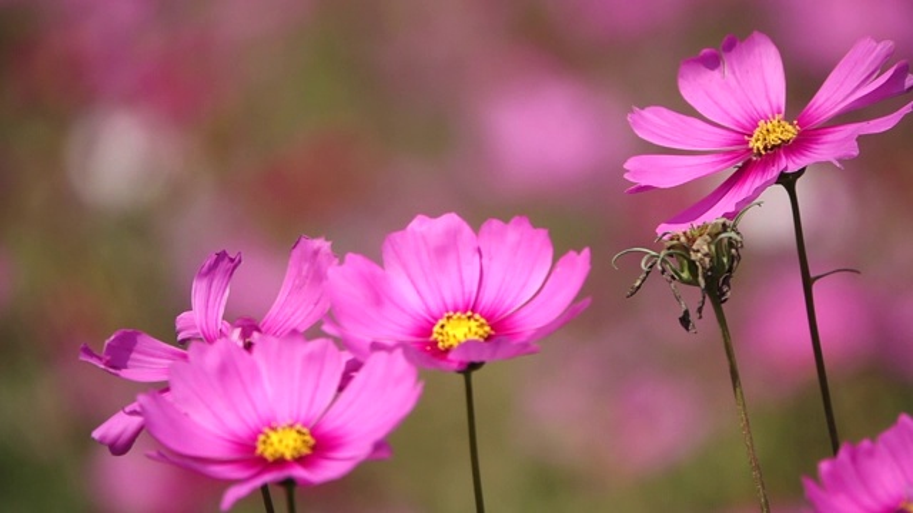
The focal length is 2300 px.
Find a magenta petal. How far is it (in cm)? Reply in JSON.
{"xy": [678, 168], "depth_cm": 62.1}
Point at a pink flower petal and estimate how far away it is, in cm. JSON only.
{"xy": [729, 194], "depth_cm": 60.4}
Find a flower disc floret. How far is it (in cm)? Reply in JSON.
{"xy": [460, 329], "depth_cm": 60.6}
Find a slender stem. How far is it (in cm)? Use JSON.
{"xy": [809, 305], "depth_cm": 56.1}
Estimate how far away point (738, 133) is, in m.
0.643
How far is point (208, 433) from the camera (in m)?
0.546
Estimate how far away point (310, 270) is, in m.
0.591
